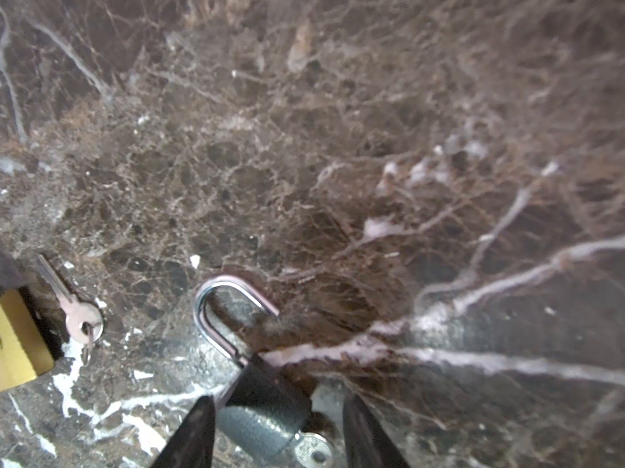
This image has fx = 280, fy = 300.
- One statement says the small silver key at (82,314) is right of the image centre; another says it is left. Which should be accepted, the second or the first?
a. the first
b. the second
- b. the second
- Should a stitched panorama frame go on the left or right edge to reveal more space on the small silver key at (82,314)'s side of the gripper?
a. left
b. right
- a. left
